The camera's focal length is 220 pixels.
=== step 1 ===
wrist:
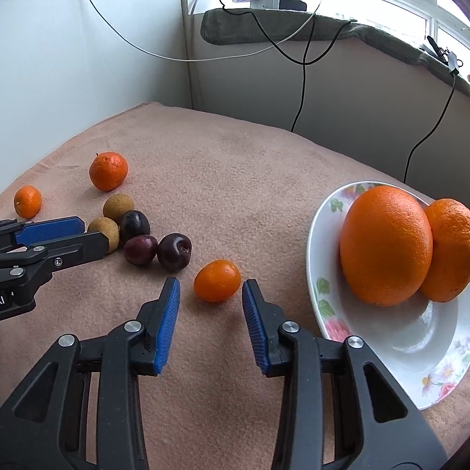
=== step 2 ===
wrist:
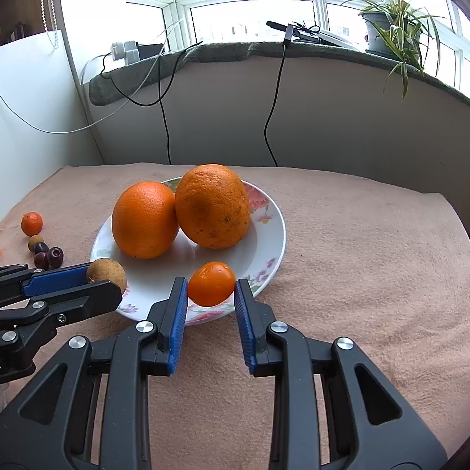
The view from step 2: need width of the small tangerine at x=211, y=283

Width-wise, the small tangerine at x=211, y=283 comes in at 3 centimeters.

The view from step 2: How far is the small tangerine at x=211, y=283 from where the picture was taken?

The small tangerine at x=211, y=283 is at a depth of 12 centimeters.

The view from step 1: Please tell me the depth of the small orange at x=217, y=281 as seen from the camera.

Seen from the camera, the small orange at x=217, y=281 lies at a depth of 12 centimeters.

